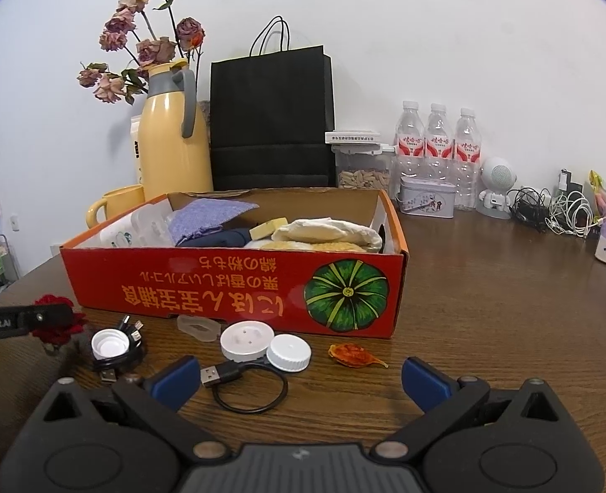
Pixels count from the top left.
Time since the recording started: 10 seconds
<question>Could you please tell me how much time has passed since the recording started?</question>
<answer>10 seconds</answer>
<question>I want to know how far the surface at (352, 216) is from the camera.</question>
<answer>About 41.9 centimetres</answer>
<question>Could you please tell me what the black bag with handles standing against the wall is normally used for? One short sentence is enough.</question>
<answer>It is normally used for carrying shopping or gifts.</answer>
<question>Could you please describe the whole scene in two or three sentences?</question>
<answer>A brown wooden table holds an open red cardboard box with cloths and other items inside, and some white caps, a short black USB cable and an orange petal or leaf lie in front of it. Behind the box are a yellow jug with dried flowers, a black paper bag, three clear bottles, a small tin and some tangled cables. A dark gripper with blue pads is visible at the bottom of the view.</answer>
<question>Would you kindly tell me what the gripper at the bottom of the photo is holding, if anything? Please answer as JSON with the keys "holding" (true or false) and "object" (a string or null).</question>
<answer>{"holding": false, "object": null}</answer>
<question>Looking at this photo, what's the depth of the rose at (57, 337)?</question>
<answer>About 17.9 centimetres</answer>
